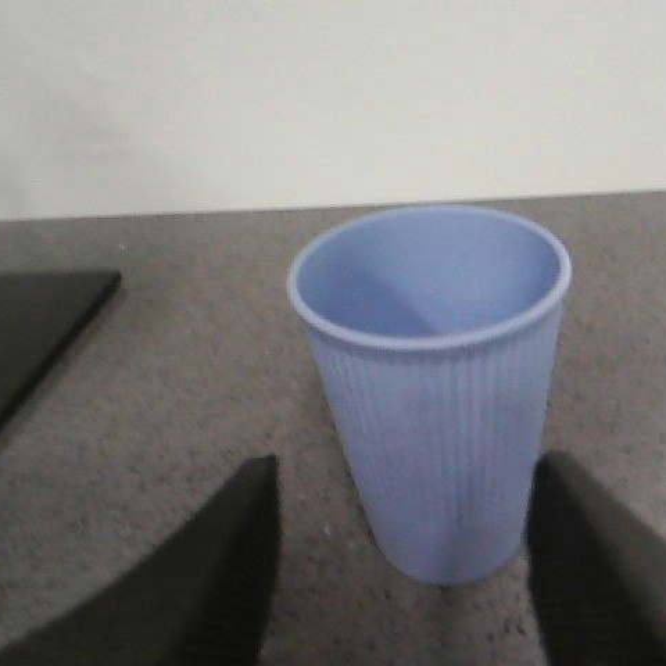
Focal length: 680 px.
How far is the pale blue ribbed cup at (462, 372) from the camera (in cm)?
23.7
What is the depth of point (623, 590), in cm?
7.4
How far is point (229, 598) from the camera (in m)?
0.082
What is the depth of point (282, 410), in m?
0.320
